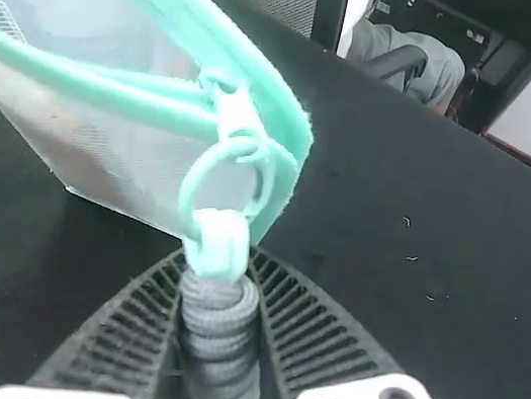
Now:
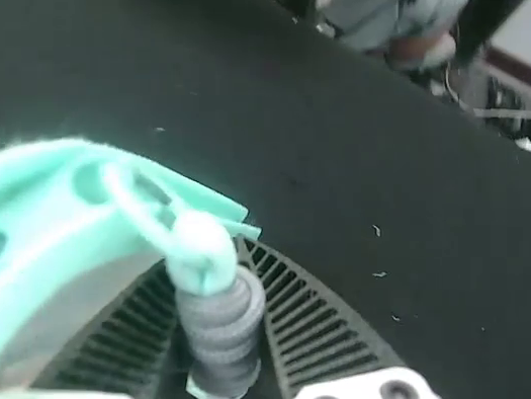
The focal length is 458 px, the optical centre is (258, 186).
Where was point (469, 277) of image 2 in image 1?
[499, 271]
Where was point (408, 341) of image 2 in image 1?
[443, 320]
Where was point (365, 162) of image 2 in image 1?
[392, 165]
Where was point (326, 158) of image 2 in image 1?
[356, 158]
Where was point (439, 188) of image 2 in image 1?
[463, 193]
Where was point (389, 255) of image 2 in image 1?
[420, 243]
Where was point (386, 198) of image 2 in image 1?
[414, 196]
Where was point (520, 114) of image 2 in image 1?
hidden
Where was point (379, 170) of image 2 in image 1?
[406, 172]
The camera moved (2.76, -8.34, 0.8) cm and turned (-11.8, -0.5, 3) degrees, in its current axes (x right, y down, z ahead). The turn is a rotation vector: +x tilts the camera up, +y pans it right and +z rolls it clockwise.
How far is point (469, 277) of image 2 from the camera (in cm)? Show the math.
Match in image 1: (499, 271)
Lens distortion: small
Corrected for the turn = (499, 271) rotated by (11.8, 0.5, -3) degrees = (502, 163)
Parallax in y = 163 − 277 = -114 px
Pixels from centre = 163 − 186 = -23 px
Depth = (focal length × move down − pixels from centre × move ahead) ÷ parallax = (458 × (-8.34) − (-23) × 0.8) ÷ (-114) = (-3819.72 − (-18.4)) ÷ (-114) = -3801.32 ÷ (-114) = 33.3 cm
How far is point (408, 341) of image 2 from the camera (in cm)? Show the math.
Match in image 1: (443, 320)
Lens distortion: small
Corrected for the turn = (443, 320) rotated by (11.8, 0.5, -3) degrees = (445, 213)
Parallax in y = 213 − 341 = -128 px
Pixels from centre = 213 − 186 = 27 px
Depth = (focal length × move down − pixels from centre × move ahead) ÷ parallax = (458 × (-8.34) − 27 × 0.8) ÷ (-128) = (-3819.72 − 21.6) ÷ (-128) = -3841.32 ÷ (-128) = 30.0 cm
